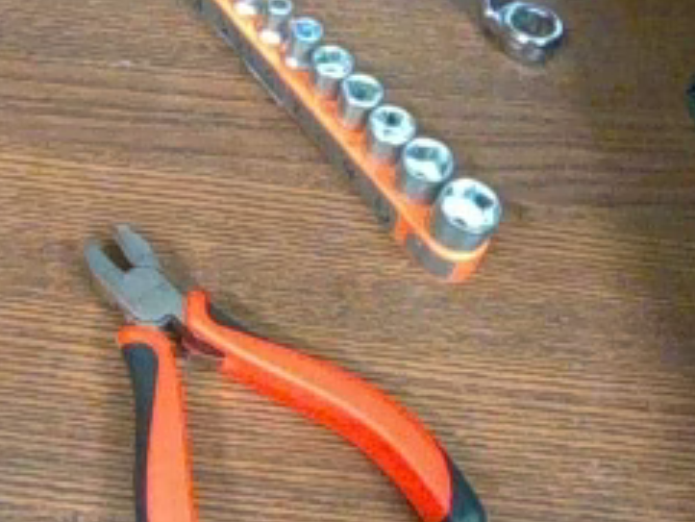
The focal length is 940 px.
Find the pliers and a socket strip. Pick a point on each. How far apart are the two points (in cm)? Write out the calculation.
Pliers: at (174, 327), depth: about 21.6 cm
Socket strip: at (436, 209), depth: about 23.1 cm
Difference in the image plane: about 7.0 cm
Depth difference = 23.1 - 21.6 = 1.5 cm
Total distance = sqrt(difference in the image plane^2 + depth difference^2) = sqrt(7.0^2 + 1.5^2) = 7.2 cm
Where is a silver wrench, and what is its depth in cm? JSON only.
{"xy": [520, 21], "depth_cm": 28.9}
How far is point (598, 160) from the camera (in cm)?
27.2
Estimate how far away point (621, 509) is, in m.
0.214
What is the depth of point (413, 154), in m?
0.238
